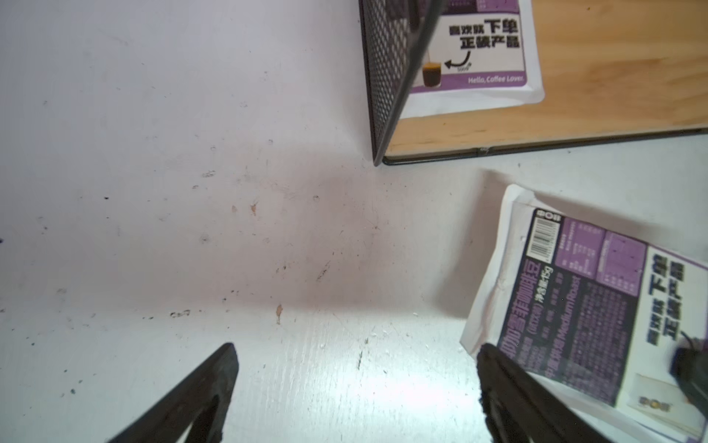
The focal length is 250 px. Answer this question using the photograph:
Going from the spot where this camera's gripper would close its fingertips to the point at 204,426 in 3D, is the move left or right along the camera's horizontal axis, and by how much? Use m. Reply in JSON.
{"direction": "left", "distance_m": 0.048}

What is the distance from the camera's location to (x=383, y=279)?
0.155 metres

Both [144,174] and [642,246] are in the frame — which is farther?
[144,174]

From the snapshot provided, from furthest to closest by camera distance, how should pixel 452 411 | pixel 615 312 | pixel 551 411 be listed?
pixel 452 411 > pixel 615 312 > pixel 551 411

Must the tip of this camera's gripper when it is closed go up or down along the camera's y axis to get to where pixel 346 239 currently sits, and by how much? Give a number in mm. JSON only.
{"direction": "up", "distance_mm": 38}

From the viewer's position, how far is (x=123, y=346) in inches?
5.89

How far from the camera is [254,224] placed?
157 millimetres

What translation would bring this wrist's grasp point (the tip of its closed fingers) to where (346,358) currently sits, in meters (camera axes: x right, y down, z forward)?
(-0.005, 0.030, 0.056)

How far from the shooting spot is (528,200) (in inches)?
5.81

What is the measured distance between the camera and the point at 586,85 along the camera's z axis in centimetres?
15.3

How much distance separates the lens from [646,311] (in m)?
0.127

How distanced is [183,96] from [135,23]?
0.059m

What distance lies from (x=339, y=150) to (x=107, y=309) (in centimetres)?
16.9

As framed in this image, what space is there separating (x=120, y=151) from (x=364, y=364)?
200 mm

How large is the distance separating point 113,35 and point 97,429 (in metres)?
0.231

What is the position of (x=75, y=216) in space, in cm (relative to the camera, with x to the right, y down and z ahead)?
(-17.5, -0.1, 15.5)

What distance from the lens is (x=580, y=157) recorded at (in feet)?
0.546

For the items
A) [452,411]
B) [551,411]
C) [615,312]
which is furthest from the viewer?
[452,411]

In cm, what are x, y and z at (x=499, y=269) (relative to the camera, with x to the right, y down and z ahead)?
(7.9, 2.6, 13.5)

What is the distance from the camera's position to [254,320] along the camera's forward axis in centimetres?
15.3

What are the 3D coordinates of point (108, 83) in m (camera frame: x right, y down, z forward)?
(-0.161, -0.082, 0.162)

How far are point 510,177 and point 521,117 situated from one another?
34 millimetres

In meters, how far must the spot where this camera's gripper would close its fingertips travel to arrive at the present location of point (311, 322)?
0.064

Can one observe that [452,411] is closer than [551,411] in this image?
No

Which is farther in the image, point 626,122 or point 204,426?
point 626,122

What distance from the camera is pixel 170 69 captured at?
164mm

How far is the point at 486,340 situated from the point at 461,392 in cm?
4.6
